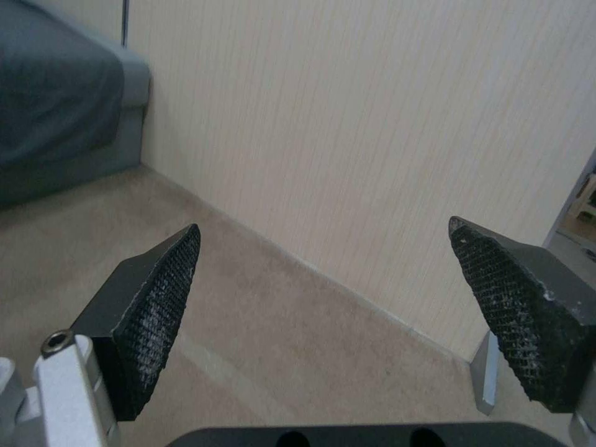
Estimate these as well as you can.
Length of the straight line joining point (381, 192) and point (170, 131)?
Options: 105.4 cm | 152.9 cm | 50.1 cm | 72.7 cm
72.7 cm
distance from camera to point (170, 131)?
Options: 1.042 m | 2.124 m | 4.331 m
1.042 m
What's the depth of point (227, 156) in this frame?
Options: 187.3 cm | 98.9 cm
98.9 cm
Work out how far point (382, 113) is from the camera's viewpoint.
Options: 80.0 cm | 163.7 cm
80.0 cm
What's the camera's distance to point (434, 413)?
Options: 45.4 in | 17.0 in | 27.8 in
27.8 in
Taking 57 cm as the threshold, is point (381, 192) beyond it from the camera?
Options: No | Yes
Yes
